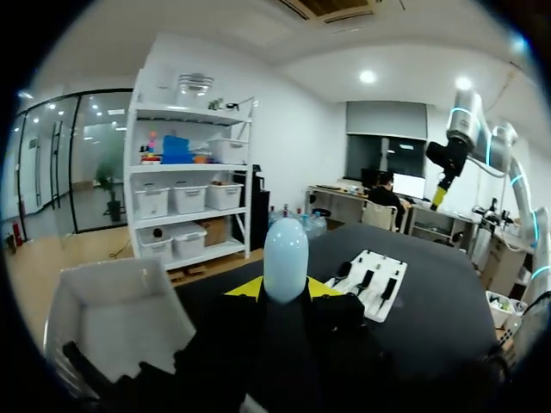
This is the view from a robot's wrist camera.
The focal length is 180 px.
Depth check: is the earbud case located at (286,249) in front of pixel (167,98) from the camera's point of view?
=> Yes
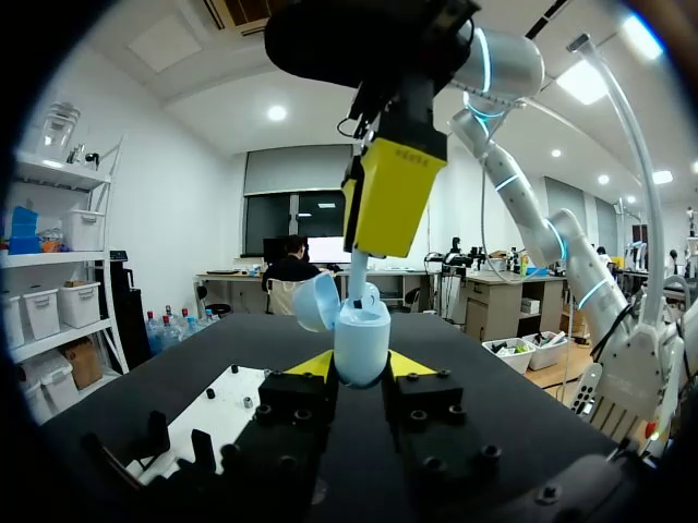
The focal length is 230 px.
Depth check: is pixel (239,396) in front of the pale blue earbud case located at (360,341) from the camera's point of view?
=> No
